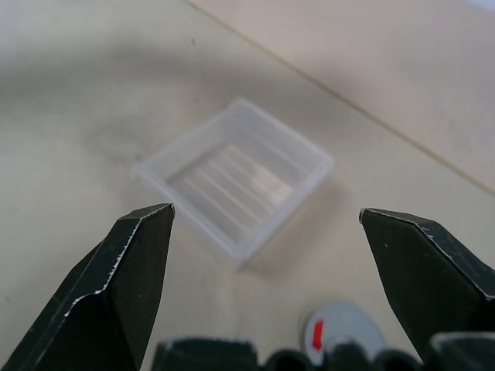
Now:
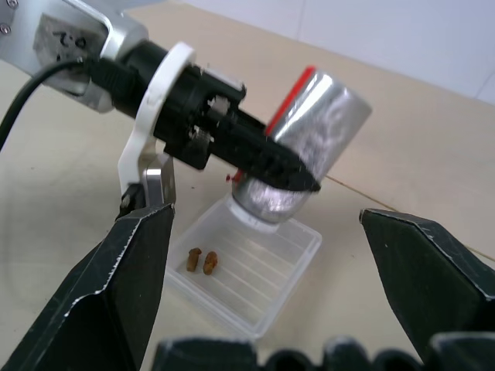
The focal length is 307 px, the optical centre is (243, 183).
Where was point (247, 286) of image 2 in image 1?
[236, 202]
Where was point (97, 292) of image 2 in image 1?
on the gripper
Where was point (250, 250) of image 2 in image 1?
[245, 166]
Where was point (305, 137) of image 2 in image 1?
moved
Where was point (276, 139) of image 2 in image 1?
moved
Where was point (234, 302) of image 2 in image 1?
[219, 217]
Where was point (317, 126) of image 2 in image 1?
moved
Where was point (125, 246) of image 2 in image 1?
on the gripper
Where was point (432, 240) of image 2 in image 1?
on the gripper
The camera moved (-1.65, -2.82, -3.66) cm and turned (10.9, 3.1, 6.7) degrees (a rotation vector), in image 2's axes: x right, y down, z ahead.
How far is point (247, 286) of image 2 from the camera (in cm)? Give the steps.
Match in image 1: (236, 202)
Lens distortion: small
Corrected for the turn = (236, 202) rotated by (-10.9, -3.1, -6.7) degrees = (225, 264)
Parallax in x = 225 - 247 = -22 px
Pixels from centre = 225 - 243 = -18 px
Depth = (focal length * move right - pixels from centre * move ahead) / parallax = (307 * (-1.65) - (-18) * (-3.66)) / (-22) = (-506.55 - 65.88) / (-22) = -572.43 / (-22) = 26.0 cm
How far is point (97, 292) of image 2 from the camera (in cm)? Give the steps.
Match in image 1: it moves with the camera, so can't triangulate
Depth ~ 5.7 cm
